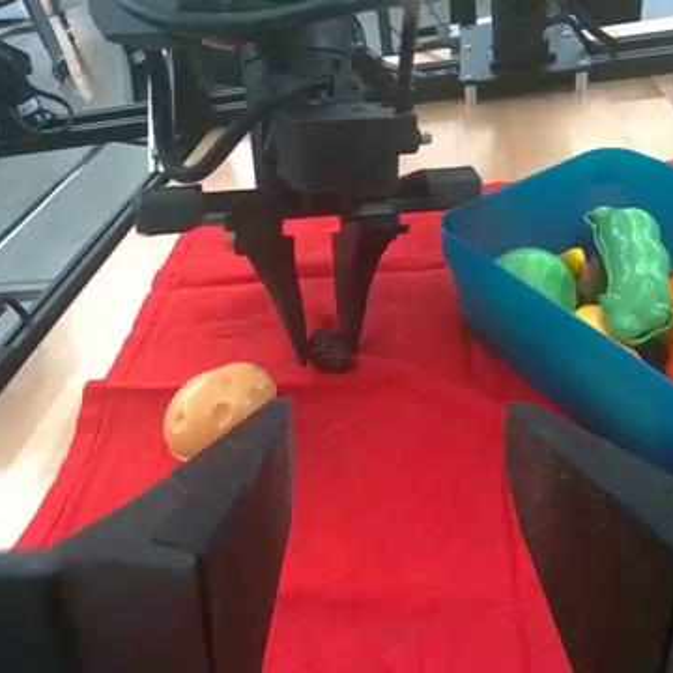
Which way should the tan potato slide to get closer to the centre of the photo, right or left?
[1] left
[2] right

2

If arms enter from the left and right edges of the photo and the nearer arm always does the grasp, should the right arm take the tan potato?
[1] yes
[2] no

2

